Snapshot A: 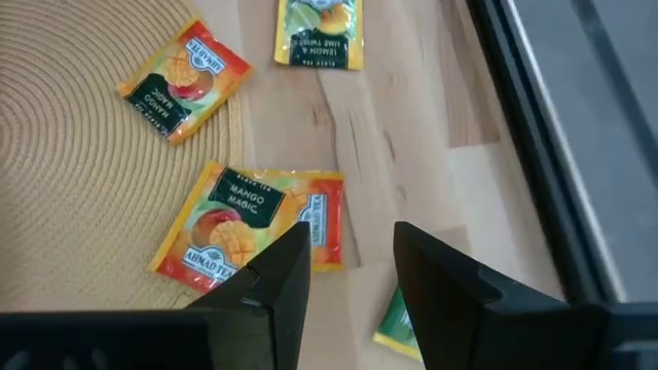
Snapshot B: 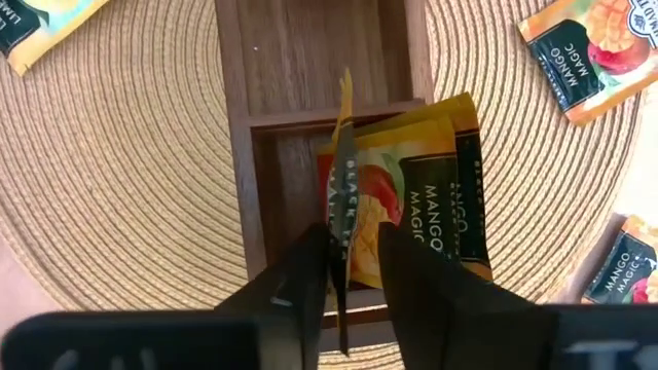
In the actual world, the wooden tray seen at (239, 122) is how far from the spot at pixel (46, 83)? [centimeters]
11.5
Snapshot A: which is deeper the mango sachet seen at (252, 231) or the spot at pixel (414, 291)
mango sachet seen at (252, 231)
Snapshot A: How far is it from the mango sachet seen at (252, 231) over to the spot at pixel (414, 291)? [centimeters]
13.6
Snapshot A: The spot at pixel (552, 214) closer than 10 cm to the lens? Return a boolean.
false
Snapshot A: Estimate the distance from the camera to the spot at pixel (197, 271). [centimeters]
19.7
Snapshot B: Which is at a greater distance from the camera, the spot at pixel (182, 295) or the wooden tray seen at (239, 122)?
spot at pixel (182, 295)
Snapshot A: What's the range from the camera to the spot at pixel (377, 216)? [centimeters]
22.1
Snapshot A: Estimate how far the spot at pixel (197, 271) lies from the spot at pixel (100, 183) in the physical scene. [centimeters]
8.8
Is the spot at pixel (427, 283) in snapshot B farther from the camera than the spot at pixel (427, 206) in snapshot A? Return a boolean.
false
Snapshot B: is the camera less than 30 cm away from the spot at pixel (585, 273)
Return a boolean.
true
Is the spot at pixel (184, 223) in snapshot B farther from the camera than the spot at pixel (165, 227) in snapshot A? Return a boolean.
false
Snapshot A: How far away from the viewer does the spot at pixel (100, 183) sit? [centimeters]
21.3
